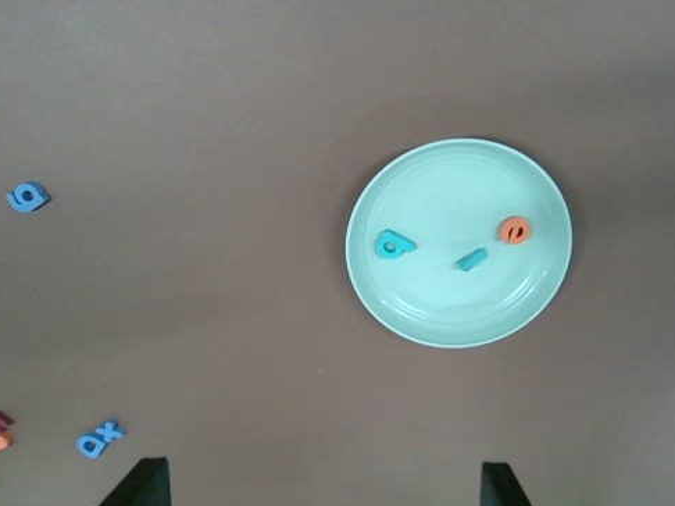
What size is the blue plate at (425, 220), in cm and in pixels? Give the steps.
Actual size ≈ 19.8 cm
Edge pixels: (346, 243), (571, 243)
Size in the image = 571 − 346 = 225 px
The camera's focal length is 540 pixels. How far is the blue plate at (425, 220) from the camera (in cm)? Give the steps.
Depth = focal length × actual size / size in the image = 540 × 19.8 / 225 = 47.5 cm
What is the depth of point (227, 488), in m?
0.652
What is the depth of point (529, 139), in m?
0.456
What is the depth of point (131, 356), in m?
0.579
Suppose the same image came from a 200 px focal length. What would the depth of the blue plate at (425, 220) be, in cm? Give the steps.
Depth = focal length × actual size / size in the image = 200 × 19.8 / 225 = 17.6 cm
